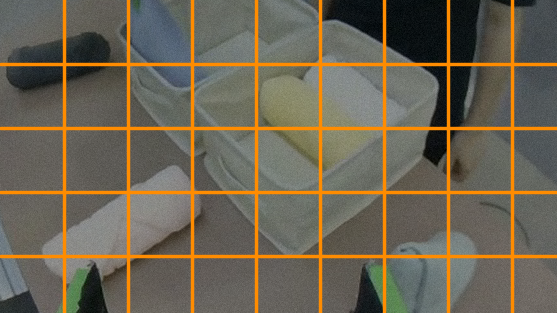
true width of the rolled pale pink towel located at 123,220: 7.8 centimeters
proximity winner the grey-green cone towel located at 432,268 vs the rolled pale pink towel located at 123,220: the grey-green cone towel
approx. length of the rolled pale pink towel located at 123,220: 21.8 centimeters
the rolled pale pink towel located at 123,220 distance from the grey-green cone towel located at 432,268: 37.6 centimeters
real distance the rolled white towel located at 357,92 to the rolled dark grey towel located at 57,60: 55.2 centimeters
